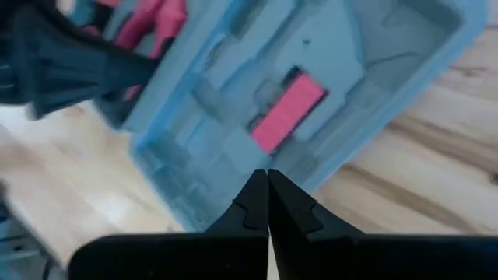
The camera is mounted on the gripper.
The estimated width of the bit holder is two centimetres.
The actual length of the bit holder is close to five centimetres.
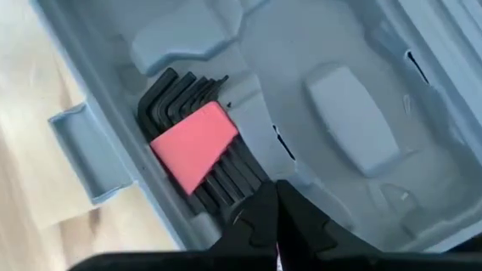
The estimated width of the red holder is two centimetres.
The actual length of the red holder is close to three centimetres.
